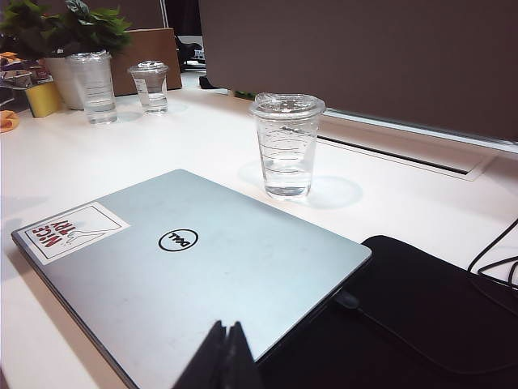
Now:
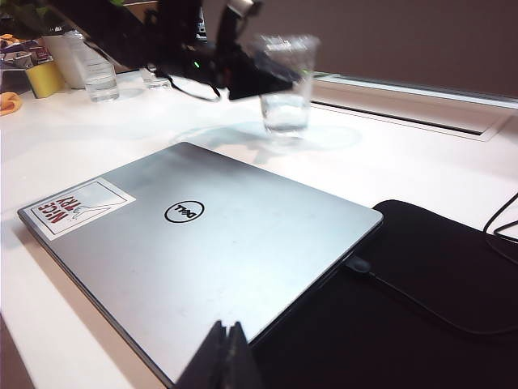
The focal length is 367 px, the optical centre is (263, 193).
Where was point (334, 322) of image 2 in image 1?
[323, 358]
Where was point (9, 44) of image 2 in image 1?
[9, 62]
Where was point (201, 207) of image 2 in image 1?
[195, 236]
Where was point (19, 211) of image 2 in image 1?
[12, 234]
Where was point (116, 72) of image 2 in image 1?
[116, 95]
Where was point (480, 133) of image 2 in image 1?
[466, 172]
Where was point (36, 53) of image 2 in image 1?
[36, 73]
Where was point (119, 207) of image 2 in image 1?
[113, 233]
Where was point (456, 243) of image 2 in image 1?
[442, 282]
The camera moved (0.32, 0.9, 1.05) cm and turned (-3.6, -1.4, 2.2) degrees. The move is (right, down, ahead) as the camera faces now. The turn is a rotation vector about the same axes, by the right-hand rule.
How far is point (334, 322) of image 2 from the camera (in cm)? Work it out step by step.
In image 1: (323, 358)
Lens distortion: small
Corrected for the turn = (323, 358) rotated by (3.6, 1.4, -2.2) degrees = (336, 329)
Parallax in y = 329 - 322 = 7 px, too small to triangulate
Depth ≈ 25.8 cm
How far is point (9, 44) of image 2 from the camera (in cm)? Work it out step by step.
In image 1: (9, 62)
Lens distortion: small
Corrected for the turn = (9, 62) rotated by (3.6, 1.4, -2.2) degrees = (11, 48)
Parallax in y = 48 - 44 = 4 px, too small to triangulate
Depth ≈ 113.4 cm
